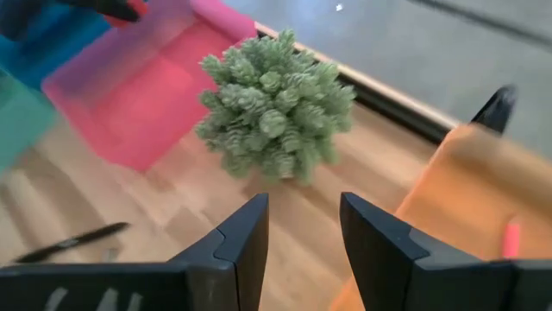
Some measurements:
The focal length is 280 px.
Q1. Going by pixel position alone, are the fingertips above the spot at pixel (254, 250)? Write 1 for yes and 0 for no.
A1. 1

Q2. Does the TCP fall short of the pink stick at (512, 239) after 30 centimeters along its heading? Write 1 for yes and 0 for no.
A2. 0

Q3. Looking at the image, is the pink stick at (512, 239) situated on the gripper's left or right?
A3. right

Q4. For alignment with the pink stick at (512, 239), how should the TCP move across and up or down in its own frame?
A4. 21.4 centimeters right, then 11.5 centimeters down

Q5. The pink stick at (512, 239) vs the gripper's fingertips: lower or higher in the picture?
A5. lower

